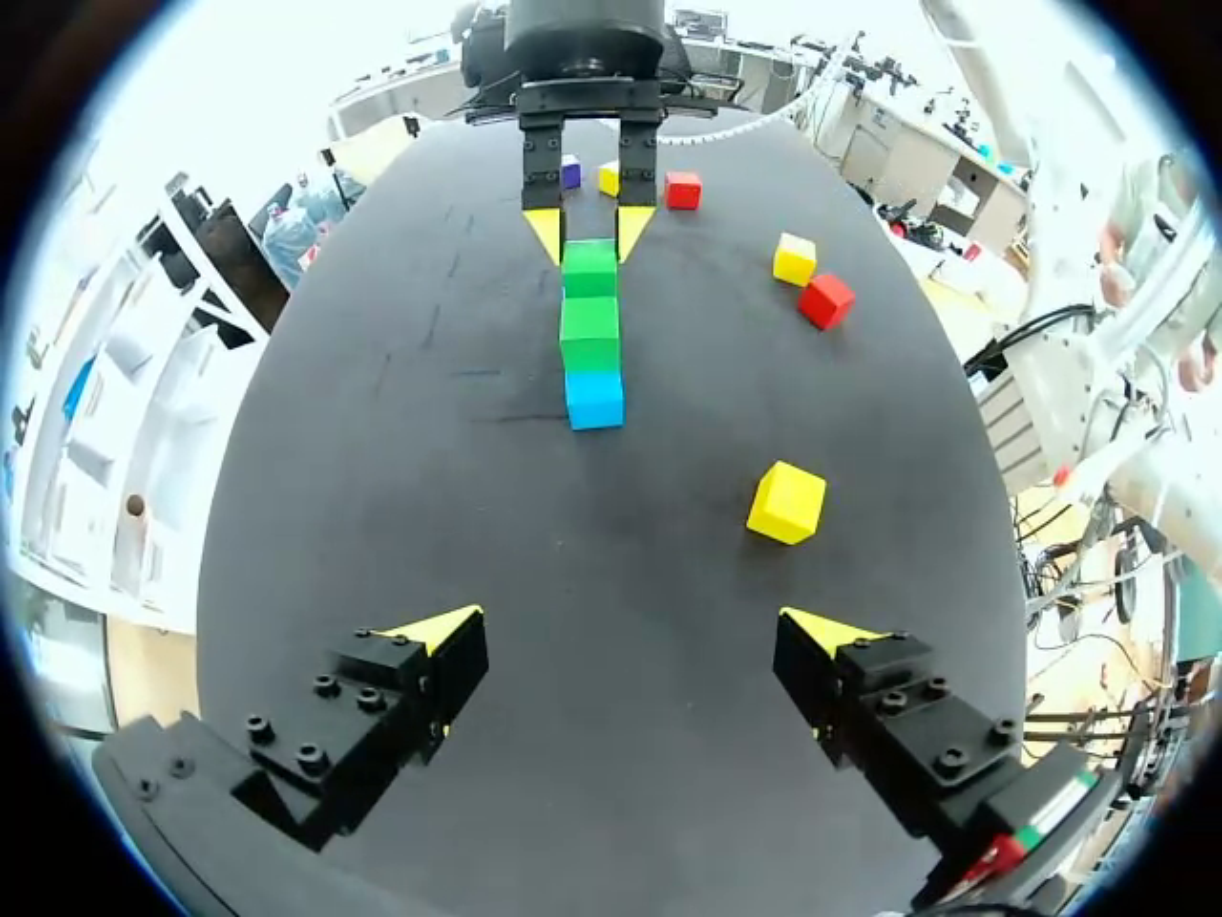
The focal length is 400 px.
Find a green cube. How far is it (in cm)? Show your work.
Location: (592, 316)
Opposite edges: (560, 334), (617, 334)
Span in pixels = 617 − 560 = 57 px
Real span ≈ 2.9 cm
Distance from the camera = focal length × real span / span in pixels = 400 × 2.9 / 57 = 20.4 cm
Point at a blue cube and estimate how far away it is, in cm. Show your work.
Location: (592, 392)
Opposite edges: (566, 400), (623, 400)
Span in pixels = 623 − 566 = 57 px
Real span ≈ 3.1 cm
Distance from the camera = focal length × real span / span in pixels = 400 × 3.1 / 57 = 21.8 cm
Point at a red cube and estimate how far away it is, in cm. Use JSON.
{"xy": [825, 304], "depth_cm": 25.7}
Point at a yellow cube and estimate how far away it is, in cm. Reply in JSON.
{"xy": [795, 262], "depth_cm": 27.5}
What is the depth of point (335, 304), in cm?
28.4
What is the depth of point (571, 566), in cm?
20.5
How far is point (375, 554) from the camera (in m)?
0.202
